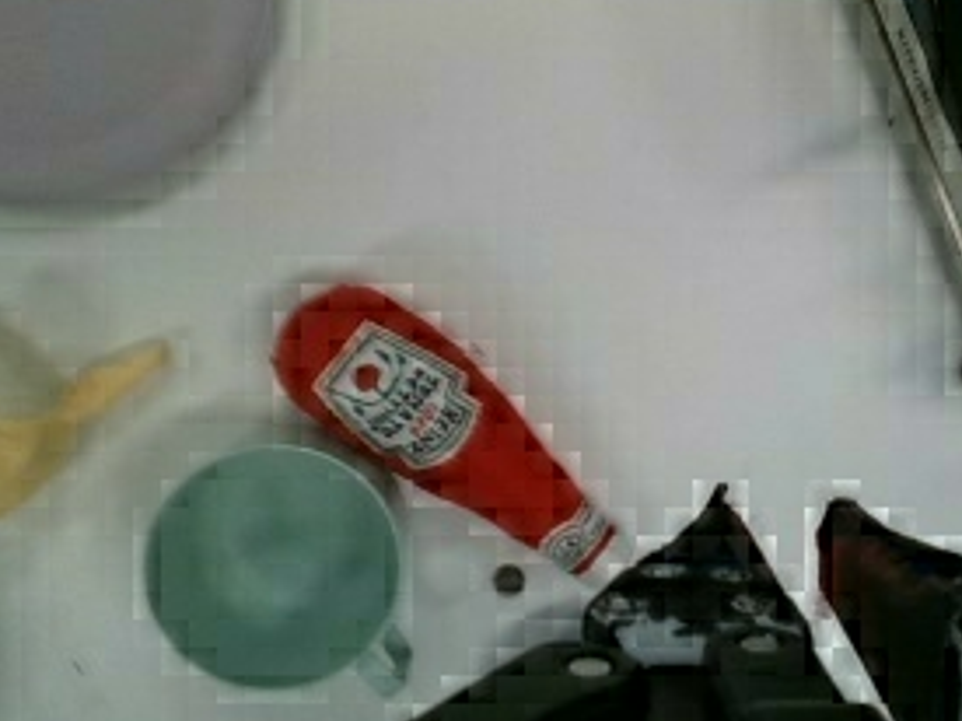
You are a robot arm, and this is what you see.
(1) Is the green cup farther from the right or left edge of the photo?
Solution: right
(2) If this photo were mirrored horizontally, which would appear on the right, the green cup or the red ketchup bottle at (428, 421)?
Solution: the green cup
